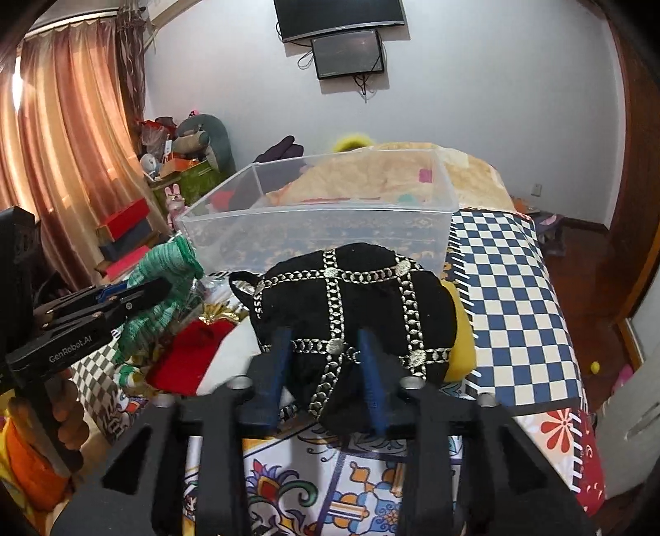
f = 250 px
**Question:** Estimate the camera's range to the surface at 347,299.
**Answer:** 121 millimeters

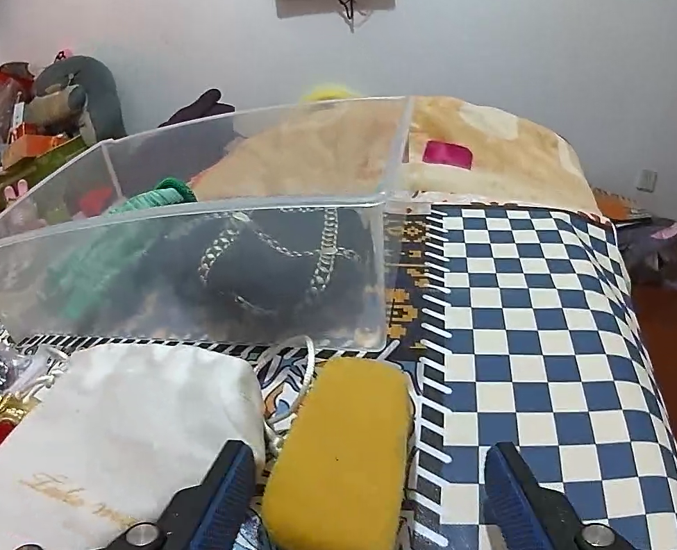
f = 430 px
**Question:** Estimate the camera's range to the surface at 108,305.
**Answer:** 195 millimeters

